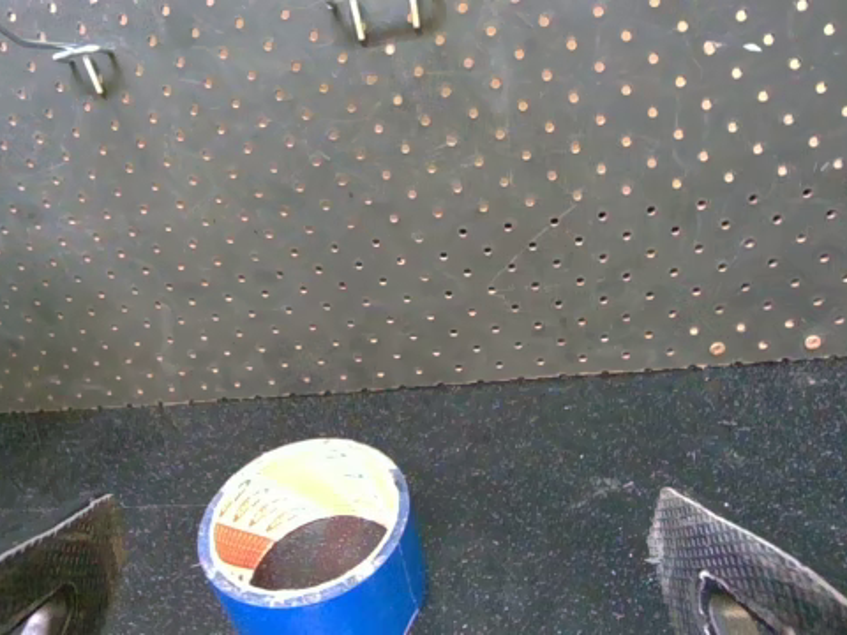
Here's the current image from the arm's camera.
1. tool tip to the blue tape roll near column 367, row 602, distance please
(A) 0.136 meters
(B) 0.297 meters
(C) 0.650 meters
(A) 0.136 meters
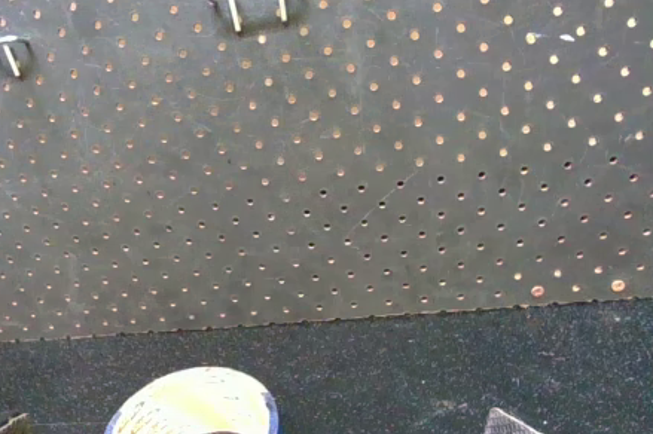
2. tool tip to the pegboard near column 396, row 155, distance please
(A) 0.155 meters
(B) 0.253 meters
(B) 0.253 meters
